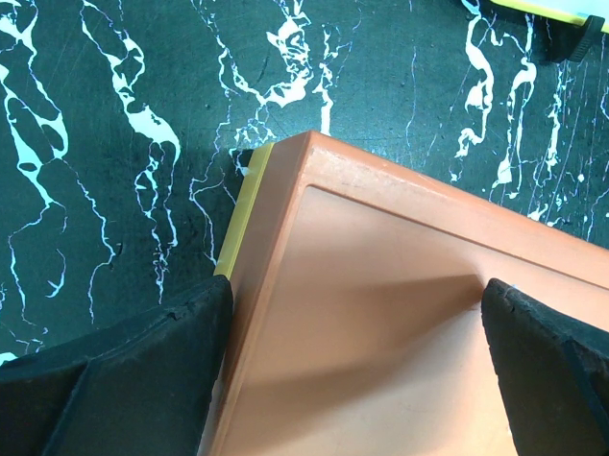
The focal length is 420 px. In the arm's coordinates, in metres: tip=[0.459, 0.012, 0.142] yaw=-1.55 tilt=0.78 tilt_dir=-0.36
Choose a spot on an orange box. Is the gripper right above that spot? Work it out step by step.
Orange box: pixel (425, 318)
Going straight down, the gripper lands at: (355, 283)
Offset right in the picture ≈ 0.020 m
Offset up in the picture ≈ -0.010 m
Picture right, in the arm's axes = (cos(yaw), sin(yaw)) = (cos(-1.55), sin(-1.55)) = (0.021, -1.000)
Picture up, in the arm's axes = (-sin(yaw), cos(yaw)) = (1.000, 0.021)
Move = offset right × picture right + offset up × picture up = 0.020 × (0.021, -1.000) + (-0.010) × (1.000, 0.021) = (-0.010, -0.020) m
Goal = tip + move = (0.459, 0.012) + (-0.010, -0.020) = (0.449, -0.008) m
Distance to move = √((-0.010)² + (-0.020)²) = 0.022 m
Lined up (within 0.02 m)? 0.022 ≥ 0.02, so no
